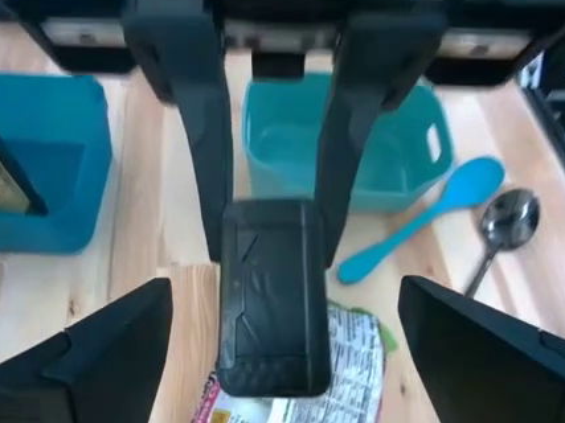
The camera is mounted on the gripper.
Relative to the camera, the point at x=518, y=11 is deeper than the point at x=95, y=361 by 0.07 m.
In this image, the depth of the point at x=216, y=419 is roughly 0.23 m.
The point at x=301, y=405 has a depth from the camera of 0.23 m.
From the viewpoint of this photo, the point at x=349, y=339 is 0.26 m away.
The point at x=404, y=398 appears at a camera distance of 0.28 m.
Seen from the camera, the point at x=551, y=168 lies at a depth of 0.41 m.
